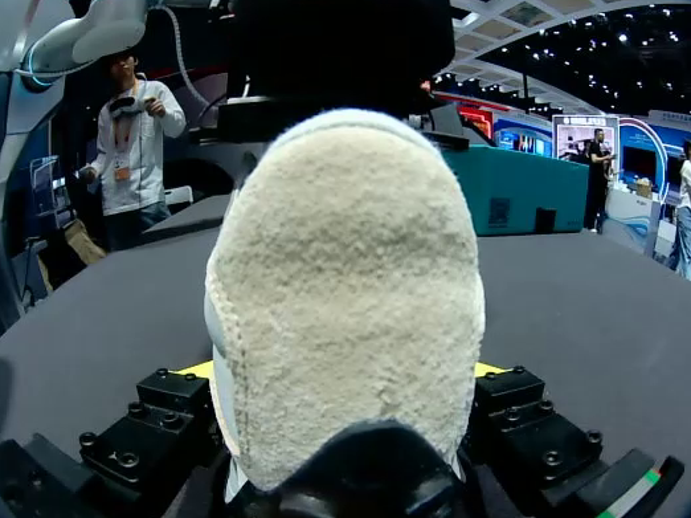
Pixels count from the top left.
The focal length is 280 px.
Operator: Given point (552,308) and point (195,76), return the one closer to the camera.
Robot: Point (552,308)
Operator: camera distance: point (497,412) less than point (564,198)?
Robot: Yep
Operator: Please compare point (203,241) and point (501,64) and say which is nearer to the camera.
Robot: Point (203,241)
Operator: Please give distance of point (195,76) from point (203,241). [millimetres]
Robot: Approx. 2742 millimetres
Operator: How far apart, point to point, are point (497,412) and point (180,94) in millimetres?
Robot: Approx. 3080 millimetres
